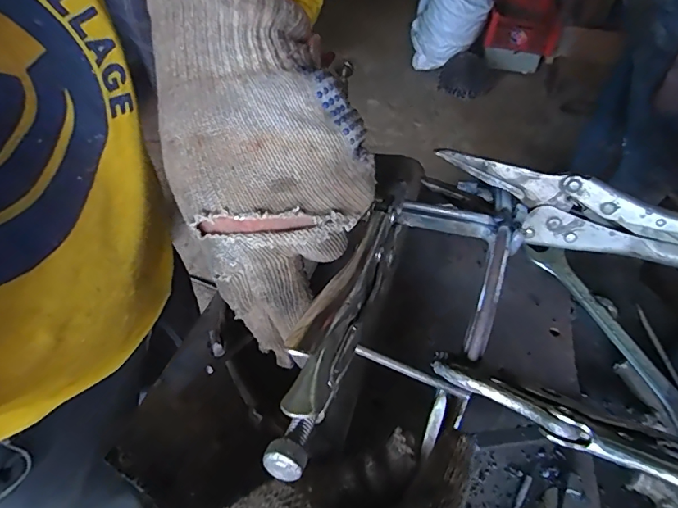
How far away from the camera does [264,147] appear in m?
0.197

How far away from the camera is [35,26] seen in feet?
0.680

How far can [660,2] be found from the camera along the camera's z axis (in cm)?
96.0

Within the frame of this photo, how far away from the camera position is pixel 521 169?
27.0 centimetres

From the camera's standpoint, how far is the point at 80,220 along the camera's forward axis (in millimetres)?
262

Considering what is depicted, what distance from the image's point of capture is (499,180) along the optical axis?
27.5 centimetres

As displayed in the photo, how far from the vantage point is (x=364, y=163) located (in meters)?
0.212

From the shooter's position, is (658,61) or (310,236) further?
(658,61)

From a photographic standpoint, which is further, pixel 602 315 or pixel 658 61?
pixel 658 61

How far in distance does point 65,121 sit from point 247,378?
0.582ft

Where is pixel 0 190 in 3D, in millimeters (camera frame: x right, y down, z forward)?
(-160, -30, 229)

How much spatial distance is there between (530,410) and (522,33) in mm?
2298

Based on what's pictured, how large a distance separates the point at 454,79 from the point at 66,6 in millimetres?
2091

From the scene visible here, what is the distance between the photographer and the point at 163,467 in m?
0.276

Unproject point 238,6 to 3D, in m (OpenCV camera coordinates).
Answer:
(-0.040, -0.100, 0.189)

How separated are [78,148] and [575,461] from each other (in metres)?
0.352

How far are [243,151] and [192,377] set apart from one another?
18.5 cm

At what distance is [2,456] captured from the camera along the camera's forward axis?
14.10 inches

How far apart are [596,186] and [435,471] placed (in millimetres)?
185

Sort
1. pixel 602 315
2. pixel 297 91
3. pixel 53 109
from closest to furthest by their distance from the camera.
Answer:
pixel 297 91
pixel 53 109
pixel 602 315

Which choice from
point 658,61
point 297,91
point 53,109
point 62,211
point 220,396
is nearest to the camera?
point 297,91

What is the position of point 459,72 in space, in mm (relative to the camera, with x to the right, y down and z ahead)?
(556, -835, 2093)

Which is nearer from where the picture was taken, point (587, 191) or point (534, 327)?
point (587, 191)
